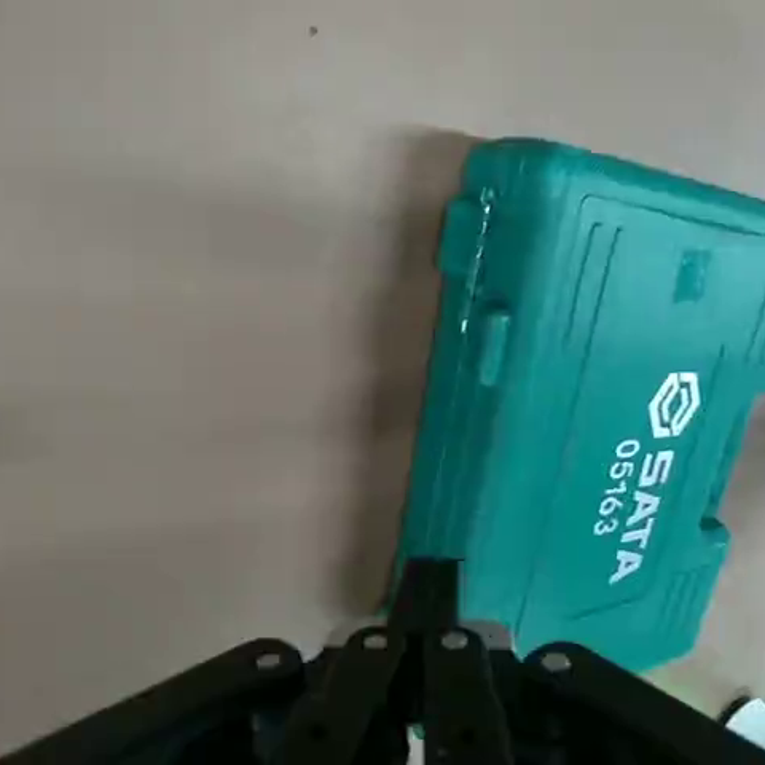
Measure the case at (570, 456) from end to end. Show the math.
Physical size: about 26.4 cm
Edge pixels: (516, 639), (657, 170)
Size in pixels = sqrt((657 - 516)^2 + (639 - 170)^2) = 490 px
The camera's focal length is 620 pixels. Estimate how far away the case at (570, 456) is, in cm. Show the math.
Distance from the camera = focal length * physical size / size in pixels = 620 * 26.4 / 490 = 33.4 cm
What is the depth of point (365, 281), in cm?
30.8
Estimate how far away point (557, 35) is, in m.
0.32
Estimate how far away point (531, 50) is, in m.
0.32
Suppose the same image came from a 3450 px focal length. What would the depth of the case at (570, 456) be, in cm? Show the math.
Distance from the camera = focal length * physical size / size in pixels = 3450 * 26.4 / 490 = 185.9 cm
